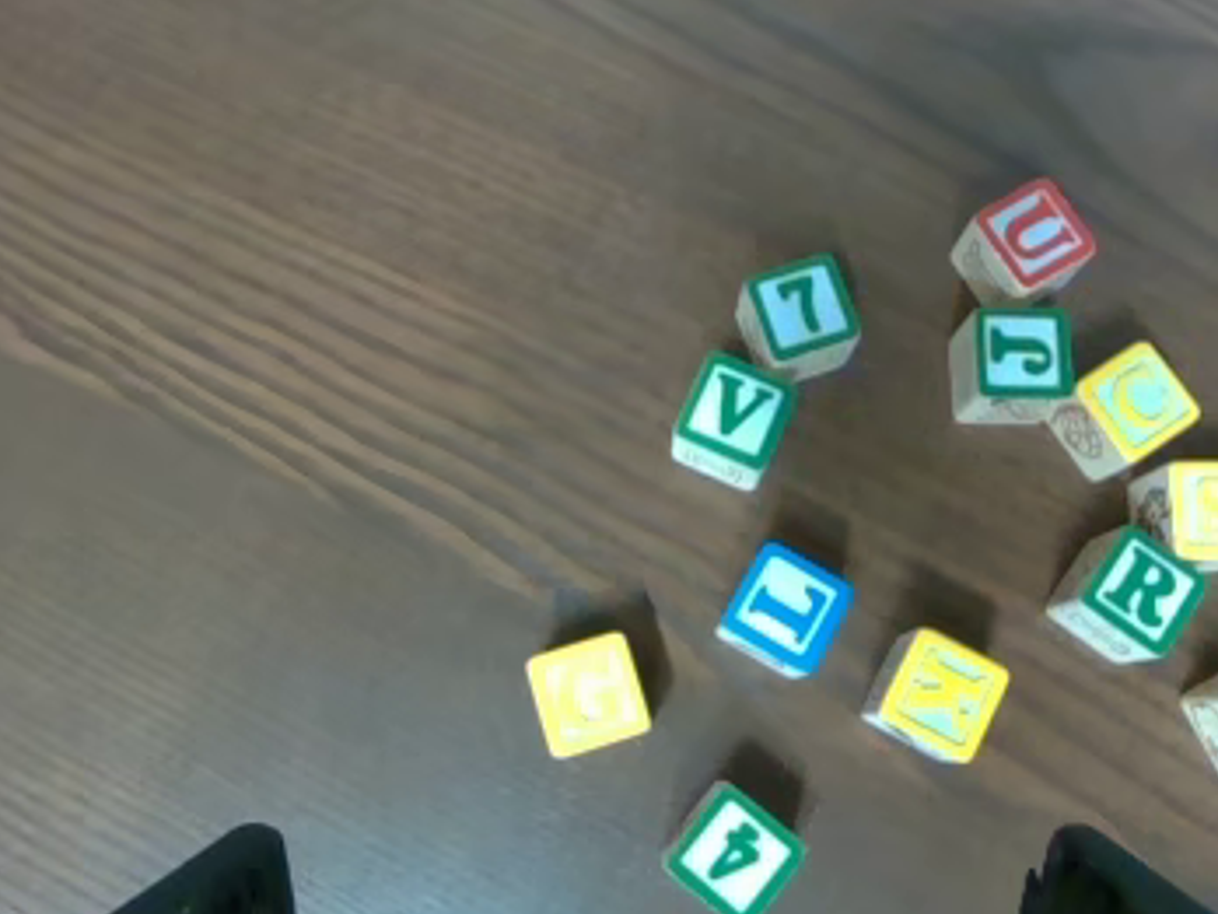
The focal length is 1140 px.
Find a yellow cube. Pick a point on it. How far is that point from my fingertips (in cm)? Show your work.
Where the fingertips would meet: pixel (640, 894), depth ≈ 9.5 cm
Yellow cube: pixel (586, 684), depth ≈ 33.2 cm
Forward = object depth − fingertip depth = 33.2 − 9.5 = 23.7 cm
Right of the fingertips ≈ -1.8 cm
Down from the fingertips ≈ 2.3 cm
Total distance = √(forward² + right² + down²) = √(23.7² + (-1.8)² + 2.3²) = 23.9 cm
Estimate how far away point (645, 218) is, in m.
0.39
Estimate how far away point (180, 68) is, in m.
0.40
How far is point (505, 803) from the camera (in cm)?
35.3
